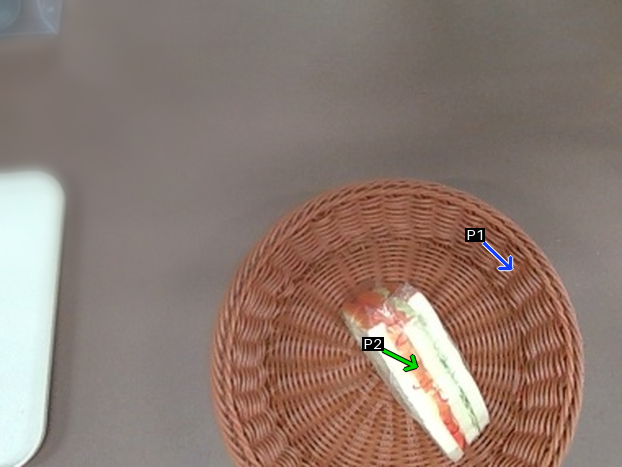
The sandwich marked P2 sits 44.9 cm from the camera.
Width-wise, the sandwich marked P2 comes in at 5.5 cm.
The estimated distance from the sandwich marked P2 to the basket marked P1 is 14.3 cm.
